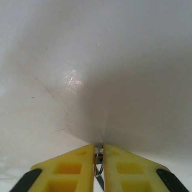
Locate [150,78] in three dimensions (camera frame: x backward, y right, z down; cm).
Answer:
(-6.8, 2.4, -0.8)

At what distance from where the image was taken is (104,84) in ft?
0.244

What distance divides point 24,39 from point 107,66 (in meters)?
0.040

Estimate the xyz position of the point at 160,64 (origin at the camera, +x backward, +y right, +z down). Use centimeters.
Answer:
(-6.4, 2.6, -1.3)

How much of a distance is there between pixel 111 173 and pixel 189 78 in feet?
0.163

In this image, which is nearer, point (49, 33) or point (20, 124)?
point (49, 33)

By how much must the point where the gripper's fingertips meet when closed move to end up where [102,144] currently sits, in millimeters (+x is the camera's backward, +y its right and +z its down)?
(-1, 2, -4)

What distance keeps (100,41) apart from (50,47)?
23mm

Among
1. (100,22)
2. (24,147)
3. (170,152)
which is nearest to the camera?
(100,22)

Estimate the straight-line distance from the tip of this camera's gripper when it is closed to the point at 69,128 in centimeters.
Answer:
2.3

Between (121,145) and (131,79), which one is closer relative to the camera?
(131,79)

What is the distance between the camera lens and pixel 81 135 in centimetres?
9.6

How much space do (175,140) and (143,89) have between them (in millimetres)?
35

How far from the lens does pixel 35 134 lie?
0.345ft

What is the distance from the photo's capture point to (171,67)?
64 mm

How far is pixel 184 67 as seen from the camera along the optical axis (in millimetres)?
62

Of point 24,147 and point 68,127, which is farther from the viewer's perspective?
point 24,147

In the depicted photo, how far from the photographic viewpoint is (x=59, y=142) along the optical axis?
0.339 ft

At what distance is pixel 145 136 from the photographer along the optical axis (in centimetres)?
8.5

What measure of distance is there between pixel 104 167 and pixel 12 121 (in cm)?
6.7

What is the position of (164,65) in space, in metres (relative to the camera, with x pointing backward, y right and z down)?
(-0.064, 0.028, -0.013)

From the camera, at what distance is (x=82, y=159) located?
0.236ft

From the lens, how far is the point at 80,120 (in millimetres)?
89

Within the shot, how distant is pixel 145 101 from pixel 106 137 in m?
0.033

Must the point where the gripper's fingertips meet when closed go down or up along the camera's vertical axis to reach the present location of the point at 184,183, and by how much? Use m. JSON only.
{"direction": "down", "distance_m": 0.021}

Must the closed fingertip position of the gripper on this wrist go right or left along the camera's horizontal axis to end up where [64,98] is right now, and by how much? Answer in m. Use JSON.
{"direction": "left", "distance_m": 0.019}

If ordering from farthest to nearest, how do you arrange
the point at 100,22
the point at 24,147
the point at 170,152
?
the point at 24,147 → the point at 170,152 → the point at 100,22
